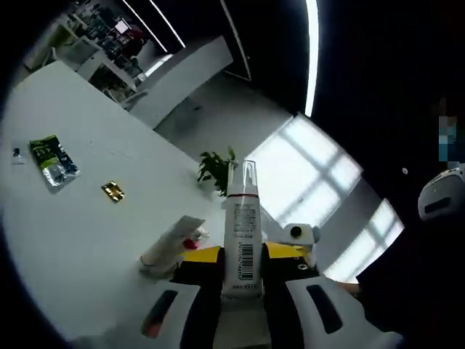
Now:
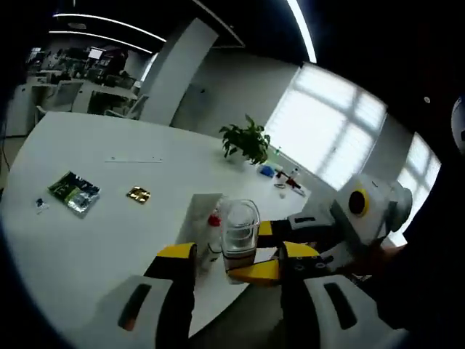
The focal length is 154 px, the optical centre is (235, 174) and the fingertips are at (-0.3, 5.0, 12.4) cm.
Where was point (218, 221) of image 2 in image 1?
[194, 244]
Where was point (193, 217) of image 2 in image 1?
[174, 235]
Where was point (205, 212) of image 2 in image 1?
[186, 234]
